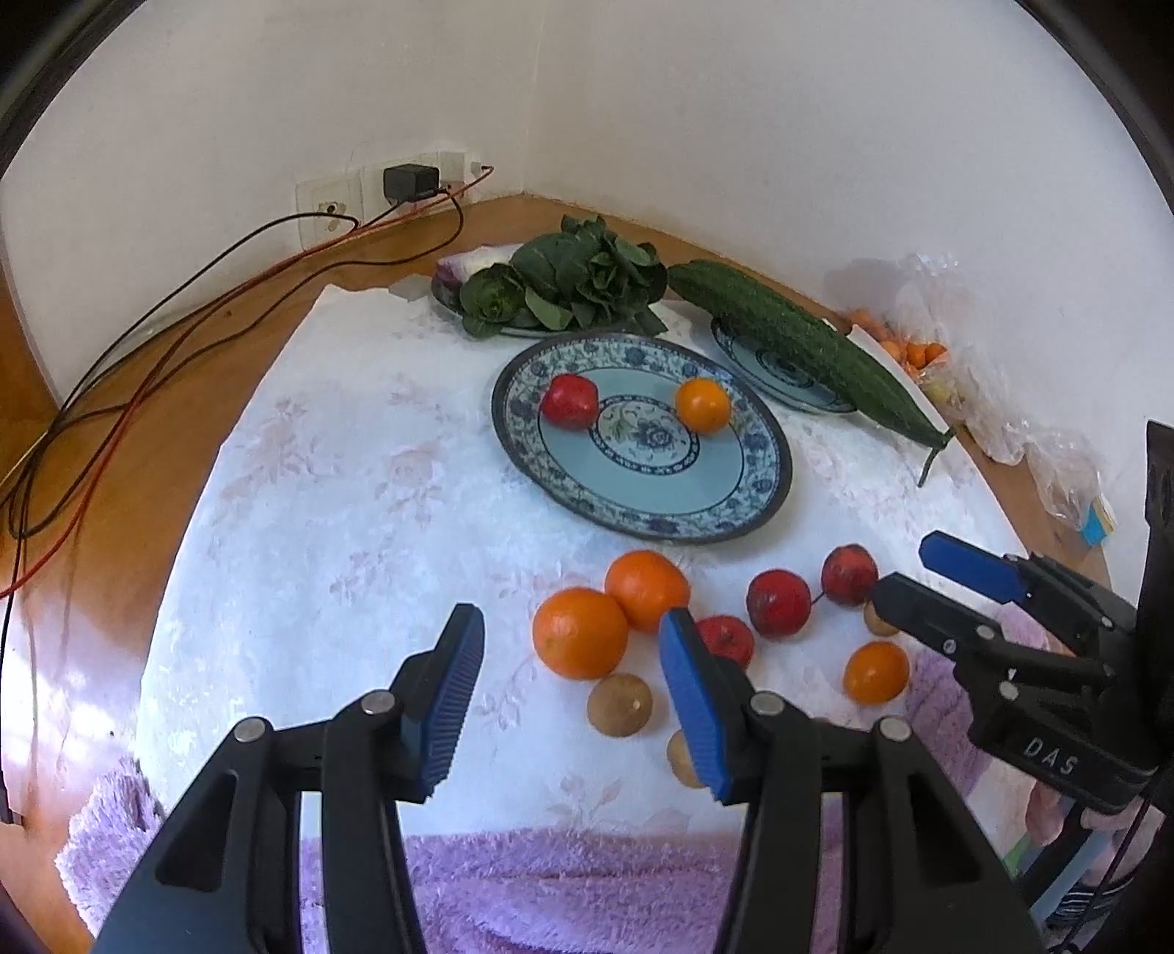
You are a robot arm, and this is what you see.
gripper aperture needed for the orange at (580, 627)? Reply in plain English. That'd be about 34 mm.
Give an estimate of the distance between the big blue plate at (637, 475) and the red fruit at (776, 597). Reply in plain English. Roughly 97 mm.
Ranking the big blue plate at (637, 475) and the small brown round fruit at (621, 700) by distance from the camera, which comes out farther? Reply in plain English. The big blue plate is the farther one.
